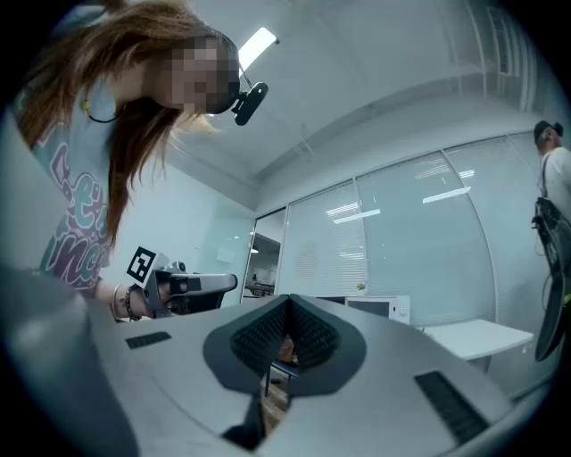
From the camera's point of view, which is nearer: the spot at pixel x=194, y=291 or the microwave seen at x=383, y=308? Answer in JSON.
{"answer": "spot at pixel x=194, y=291"}
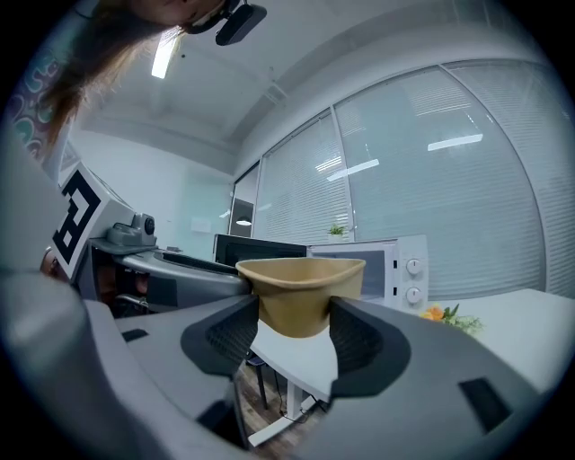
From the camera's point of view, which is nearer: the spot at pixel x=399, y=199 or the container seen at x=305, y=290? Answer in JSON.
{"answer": "container seen at x=305, y=290"}
